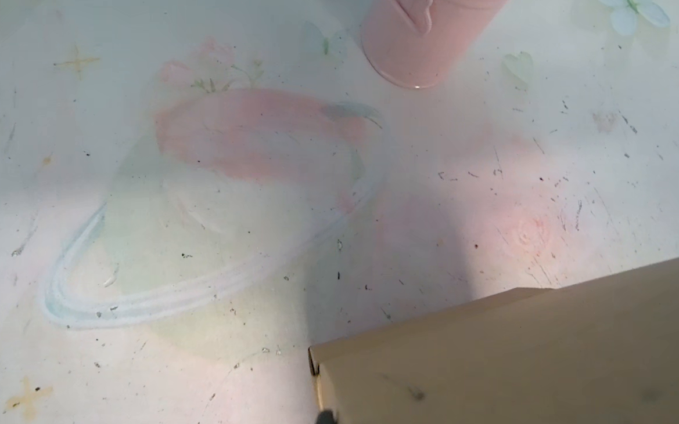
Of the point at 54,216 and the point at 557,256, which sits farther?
the point at 557,256

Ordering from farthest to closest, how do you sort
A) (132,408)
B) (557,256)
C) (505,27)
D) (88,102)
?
1. (505,27)
2. (557,256)
3. (88,102)
4. (132,408)

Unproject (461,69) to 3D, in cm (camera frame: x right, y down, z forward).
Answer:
(11.8, -12.8, 37.5)

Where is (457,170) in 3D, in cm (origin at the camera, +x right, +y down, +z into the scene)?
(10.5, -3.4, 34.8)

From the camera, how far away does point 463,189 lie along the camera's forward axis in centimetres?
34.5

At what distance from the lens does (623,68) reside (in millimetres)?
425

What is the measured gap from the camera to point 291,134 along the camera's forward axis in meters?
0.322

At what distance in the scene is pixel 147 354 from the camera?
0.867 ft

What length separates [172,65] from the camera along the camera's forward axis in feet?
1.027

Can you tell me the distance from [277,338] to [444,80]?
26.0cm

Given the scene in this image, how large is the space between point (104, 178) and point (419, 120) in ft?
0.846

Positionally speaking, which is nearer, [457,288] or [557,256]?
[457,288]

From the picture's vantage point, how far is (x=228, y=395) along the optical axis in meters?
0.269

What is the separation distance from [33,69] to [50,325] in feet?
0.579

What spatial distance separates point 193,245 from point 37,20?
0.677ft

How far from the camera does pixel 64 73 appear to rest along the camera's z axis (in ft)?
0.964

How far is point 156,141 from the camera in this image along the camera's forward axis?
11.70 inches

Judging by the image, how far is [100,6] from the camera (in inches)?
12.28

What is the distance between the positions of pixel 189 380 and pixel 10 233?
152mm

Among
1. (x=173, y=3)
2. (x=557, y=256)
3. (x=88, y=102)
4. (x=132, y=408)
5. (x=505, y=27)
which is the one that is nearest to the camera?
(x=132, y=408)

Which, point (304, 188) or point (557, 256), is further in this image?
point (557, 256)

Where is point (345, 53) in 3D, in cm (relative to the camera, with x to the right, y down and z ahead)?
(0.5, -13.4, 35.1)

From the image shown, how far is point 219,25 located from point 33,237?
0.205 meters
